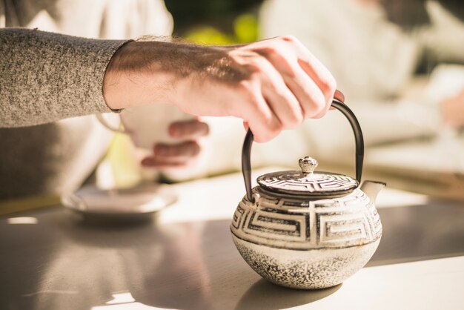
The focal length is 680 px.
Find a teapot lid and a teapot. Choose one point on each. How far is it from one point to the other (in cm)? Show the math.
Teapot lid: pixel (307, 181), depth ≈ 60.2 cm
Teapot: pixel (308, 220), depth ≈ 57.3 cm
Offset in the image plane ≈ 3.2 cm
Depth offset = 60.2 - 57.3 = 2.9 cm
Total distance = √(offset in the image plane² + depth offset²) = √(3.2² + 2.9²) = 4.3 cm
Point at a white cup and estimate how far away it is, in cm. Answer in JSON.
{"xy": [149, 124], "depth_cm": 83.8}
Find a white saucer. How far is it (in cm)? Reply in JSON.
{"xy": [120, 200], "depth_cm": 85.8}
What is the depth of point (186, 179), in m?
1.095
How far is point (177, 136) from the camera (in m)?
0.859
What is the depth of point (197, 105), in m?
0.587
